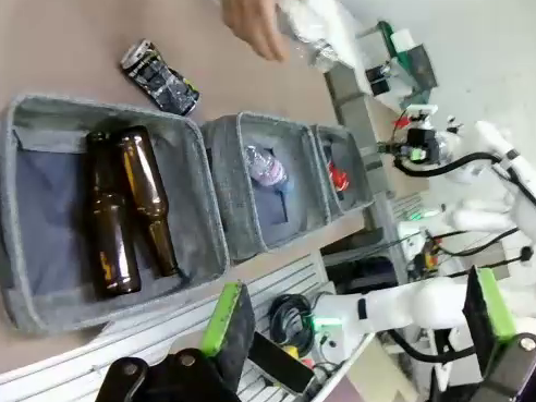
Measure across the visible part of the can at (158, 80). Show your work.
Real size: about 5.1 cm
Edges: (146, 93), (171, 69)
Size in pixels = sqrt((171 - 146)^2 + (93 - 69)^2) = 35 px
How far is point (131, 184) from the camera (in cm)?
46.4
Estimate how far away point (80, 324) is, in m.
0.31
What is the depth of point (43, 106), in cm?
33.8
